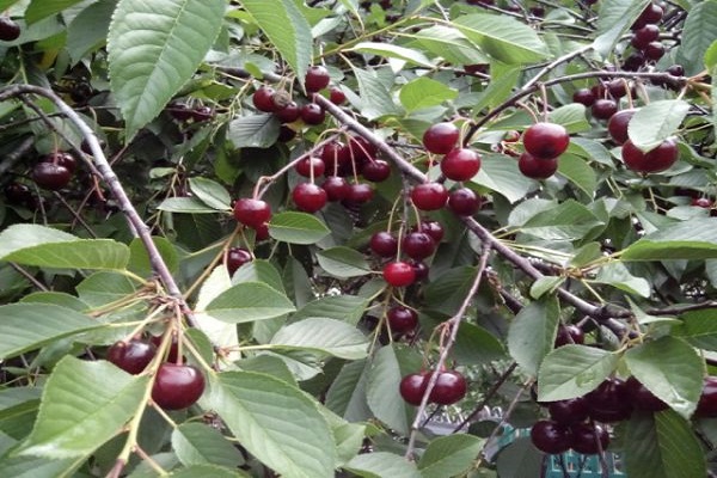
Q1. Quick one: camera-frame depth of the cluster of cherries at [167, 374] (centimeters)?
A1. That's 37.3 centimeters.

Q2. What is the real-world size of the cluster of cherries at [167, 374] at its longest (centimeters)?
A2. Around 3.6 centimeters, longest side.

